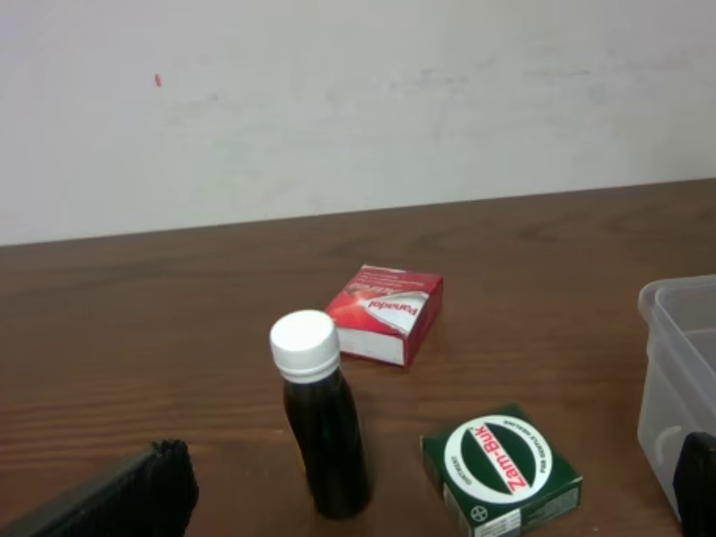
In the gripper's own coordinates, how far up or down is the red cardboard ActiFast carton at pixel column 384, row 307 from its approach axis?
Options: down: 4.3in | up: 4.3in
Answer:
down: 4.3in
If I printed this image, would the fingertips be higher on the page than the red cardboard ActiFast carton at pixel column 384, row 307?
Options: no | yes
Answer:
no
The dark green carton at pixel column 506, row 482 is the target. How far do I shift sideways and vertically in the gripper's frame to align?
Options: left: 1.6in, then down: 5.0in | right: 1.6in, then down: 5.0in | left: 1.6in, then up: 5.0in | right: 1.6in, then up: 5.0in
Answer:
right: 1.6in, then down: 5.0in
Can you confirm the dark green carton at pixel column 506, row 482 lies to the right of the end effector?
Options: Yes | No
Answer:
Yes
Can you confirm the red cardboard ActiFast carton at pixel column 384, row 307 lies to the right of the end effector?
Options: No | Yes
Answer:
No
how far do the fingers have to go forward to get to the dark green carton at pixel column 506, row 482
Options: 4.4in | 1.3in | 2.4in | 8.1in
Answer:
4.4in
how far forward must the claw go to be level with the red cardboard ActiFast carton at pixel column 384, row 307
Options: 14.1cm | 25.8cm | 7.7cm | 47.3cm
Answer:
25.8cm
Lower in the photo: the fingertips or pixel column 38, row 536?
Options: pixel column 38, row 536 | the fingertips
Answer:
pixel column 38, row 536
